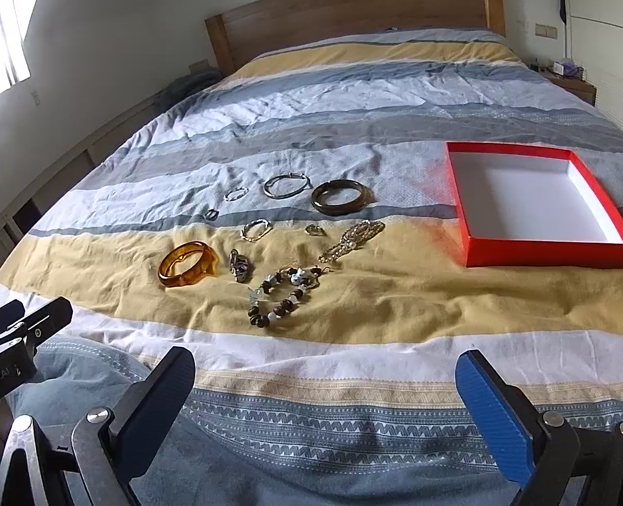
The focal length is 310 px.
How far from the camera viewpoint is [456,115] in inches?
21.93

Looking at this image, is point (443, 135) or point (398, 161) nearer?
point (398, 161)

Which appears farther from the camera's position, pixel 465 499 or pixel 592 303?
pixel 592 303

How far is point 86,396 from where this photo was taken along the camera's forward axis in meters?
0.205

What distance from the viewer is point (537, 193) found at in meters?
0.326

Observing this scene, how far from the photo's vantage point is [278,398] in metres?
0.213

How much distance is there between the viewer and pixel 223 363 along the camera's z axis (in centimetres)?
25.0

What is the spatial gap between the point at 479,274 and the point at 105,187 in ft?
2.863

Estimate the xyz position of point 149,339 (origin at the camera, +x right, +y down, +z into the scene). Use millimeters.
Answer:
(-173, 91, 292)

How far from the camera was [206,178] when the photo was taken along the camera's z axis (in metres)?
0.554

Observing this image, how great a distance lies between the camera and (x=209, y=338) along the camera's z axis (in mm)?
284

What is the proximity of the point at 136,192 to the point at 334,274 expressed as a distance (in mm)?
548

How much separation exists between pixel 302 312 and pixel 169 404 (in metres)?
0.196

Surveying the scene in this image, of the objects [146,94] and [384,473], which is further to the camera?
[146,94]

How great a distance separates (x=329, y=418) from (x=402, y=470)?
6.4cm

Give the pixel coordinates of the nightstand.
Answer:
[572, 86]

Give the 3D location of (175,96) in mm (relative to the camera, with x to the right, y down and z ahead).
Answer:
(-920, -1053, 1763)

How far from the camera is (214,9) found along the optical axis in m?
1.539
